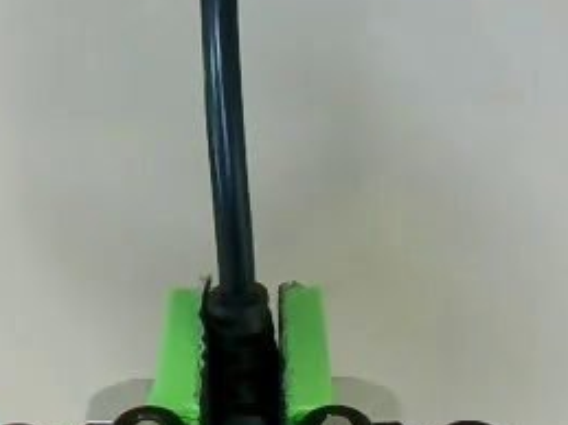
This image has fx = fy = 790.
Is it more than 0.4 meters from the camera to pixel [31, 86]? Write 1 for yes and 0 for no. 0
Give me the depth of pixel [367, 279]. Around 0.271 meters.
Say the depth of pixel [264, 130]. Around 0.265 meters.
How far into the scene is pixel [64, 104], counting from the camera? Around 0.269 meters.
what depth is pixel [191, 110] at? Around 0.265 meters.
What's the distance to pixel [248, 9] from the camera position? Around 0.258 meters.
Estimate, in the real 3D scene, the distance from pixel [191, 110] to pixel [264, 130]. Around 0.026 meters.
